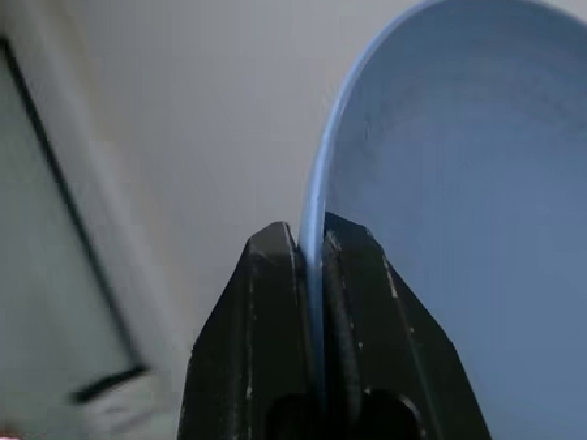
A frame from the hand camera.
Tell me which of the spot at pixel column 301, row 260 and the spot at pixel column 527, row 188 sits nearer to the lens.
the spot at pixel column 301, row 260
What is the distance between the camera and the blue plate at column 491, row 230?
approximately 5.9 inches
What distance is the spot at pixel column 264, row 314 from the camera at?
approximately 2.6 inches
Estimate the true distance between the spot at pixel column 527, row 188 and the blue plate at column 491, row 230.
approximately 1.0 inches
Find the distance between the spot at pixel column 351, row 325 and the camera.
approximately 2.7 inches
